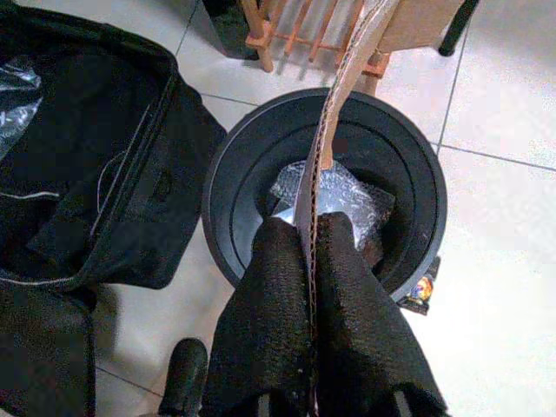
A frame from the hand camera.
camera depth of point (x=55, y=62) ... 55 cm.
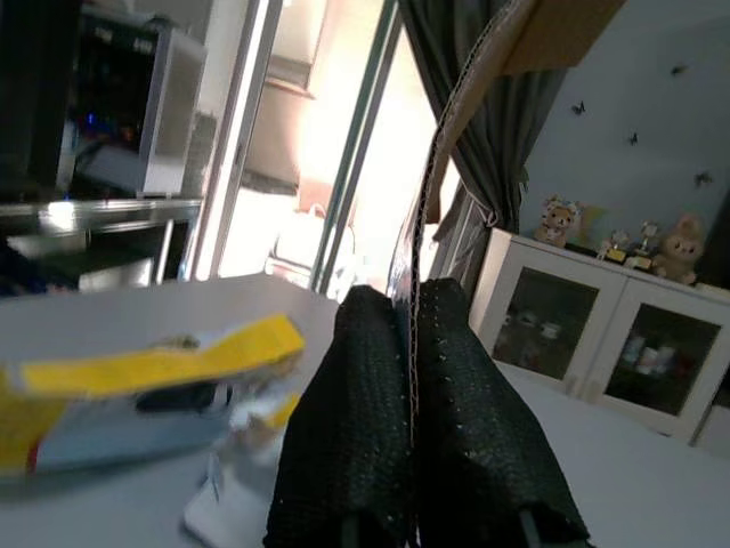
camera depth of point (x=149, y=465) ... 28 cm.
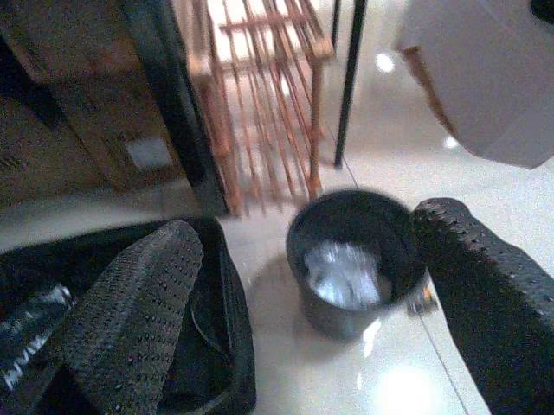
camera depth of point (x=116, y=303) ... 6 cm.
